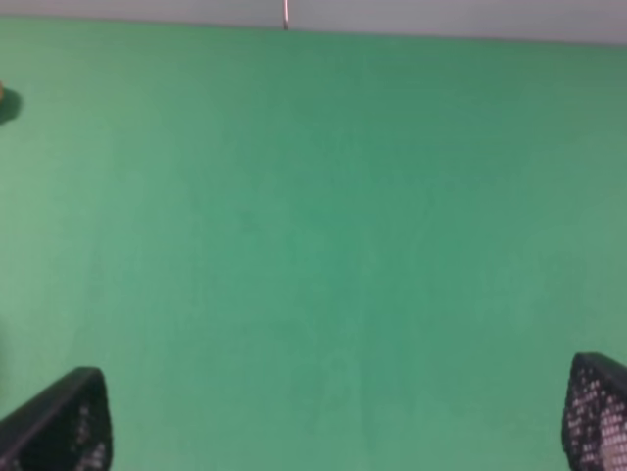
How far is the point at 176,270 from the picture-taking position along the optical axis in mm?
453

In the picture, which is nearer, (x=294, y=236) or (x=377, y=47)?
(x=294, y=236)

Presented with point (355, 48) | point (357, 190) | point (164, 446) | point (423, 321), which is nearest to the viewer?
point (164, 446)

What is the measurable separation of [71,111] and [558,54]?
0.511 metres

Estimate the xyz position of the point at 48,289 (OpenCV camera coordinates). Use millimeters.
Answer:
(-193, 39, 436)

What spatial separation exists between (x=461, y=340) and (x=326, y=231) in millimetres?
136

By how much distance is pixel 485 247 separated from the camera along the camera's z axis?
1.574 feet

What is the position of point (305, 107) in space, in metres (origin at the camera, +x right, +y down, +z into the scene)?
(-0.010, -0.126, 0.584)

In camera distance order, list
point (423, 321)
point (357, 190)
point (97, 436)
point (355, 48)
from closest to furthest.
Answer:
point (97, 436) < point (423, 321) < point (357, 190) < point (355, 48)

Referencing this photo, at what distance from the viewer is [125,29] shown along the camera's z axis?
653mm

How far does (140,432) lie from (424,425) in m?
0.178

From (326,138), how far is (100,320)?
0.258 metres

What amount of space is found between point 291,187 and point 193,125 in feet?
0.397

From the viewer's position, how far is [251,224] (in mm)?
486

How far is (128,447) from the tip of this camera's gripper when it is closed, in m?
0.289

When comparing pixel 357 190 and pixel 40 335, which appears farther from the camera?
pixel 357 190

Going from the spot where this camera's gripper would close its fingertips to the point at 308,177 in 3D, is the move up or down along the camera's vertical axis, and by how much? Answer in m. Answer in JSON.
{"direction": "up", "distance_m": 0.082}

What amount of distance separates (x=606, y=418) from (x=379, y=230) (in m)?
0.379

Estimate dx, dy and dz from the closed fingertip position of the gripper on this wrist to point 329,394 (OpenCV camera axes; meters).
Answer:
(0.007, 0.074, 0.274)

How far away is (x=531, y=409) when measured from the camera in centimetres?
39.3

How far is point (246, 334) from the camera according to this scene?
420mm

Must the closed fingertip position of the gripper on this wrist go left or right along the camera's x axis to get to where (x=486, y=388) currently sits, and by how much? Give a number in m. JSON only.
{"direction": "right", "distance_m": 0.112}

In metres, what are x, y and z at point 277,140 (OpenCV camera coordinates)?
(-0.035, -0.088, 0.552)

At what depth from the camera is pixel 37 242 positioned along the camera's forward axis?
1.517 feet

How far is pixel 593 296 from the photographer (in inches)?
17.80

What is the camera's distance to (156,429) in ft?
1.227
